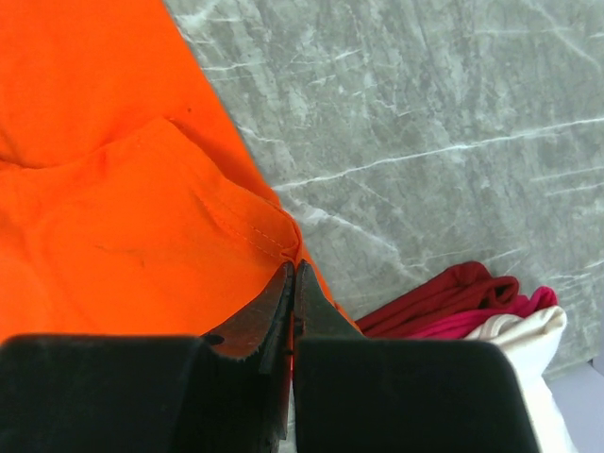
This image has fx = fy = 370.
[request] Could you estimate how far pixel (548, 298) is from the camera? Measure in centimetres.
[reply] 31.7
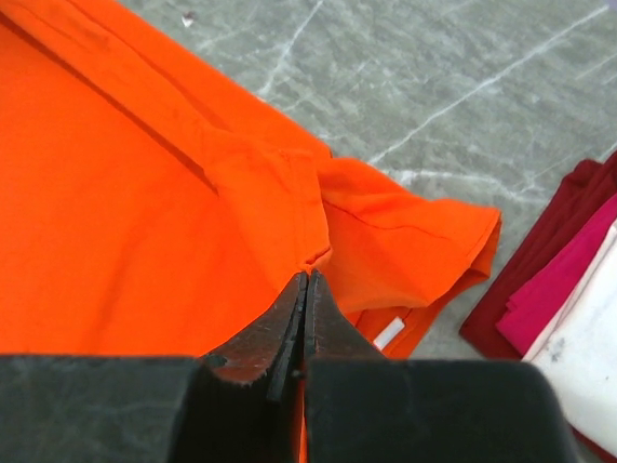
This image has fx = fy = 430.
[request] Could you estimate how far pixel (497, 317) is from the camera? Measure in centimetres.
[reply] 31.5
